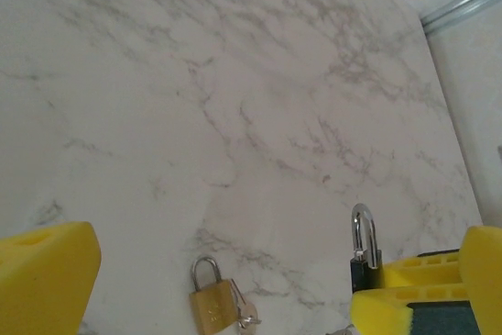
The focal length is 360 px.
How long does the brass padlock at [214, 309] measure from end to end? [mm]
Probably 42 millimeters.
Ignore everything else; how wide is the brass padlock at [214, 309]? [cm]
2.5 centimeters, roughly.
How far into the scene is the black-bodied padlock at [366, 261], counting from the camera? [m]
Somewhere near 0.187 meters.
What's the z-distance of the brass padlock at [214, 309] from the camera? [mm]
It's roughly 201 millimeters from the lens.
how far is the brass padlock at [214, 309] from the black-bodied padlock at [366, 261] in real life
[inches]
About 3.5 inches apart.
